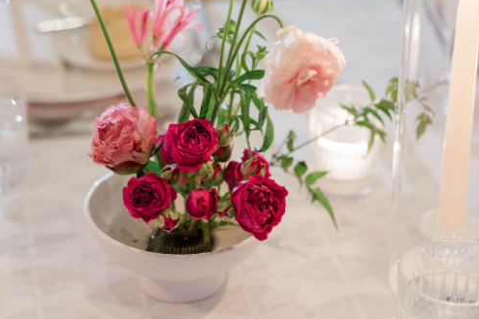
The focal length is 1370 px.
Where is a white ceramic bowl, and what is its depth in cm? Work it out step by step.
Position in the image: (155, 264)
Endpoints: (85, 211), (225, 279)
Size in pixels = √((225 − 85)² + (279 − 211)²) = 156 px
Actual size ≈ 11.8 cm
Depth = focal length × actual size / size in pixels = 1370 × 11.8 / 156 = 103.6 cm
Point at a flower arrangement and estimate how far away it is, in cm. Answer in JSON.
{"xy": [211, 95], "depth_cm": 98.9}
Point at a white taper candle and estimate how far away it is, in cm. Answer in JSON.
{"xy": [462, 101], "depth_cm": 101.2}
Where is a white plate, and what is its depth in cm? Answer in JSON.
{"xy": [73, 77], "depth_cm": 135.5}
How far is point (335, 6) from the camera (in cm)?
157.2
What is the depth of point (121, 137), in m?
0.95
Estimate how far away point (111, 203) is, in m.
1.09
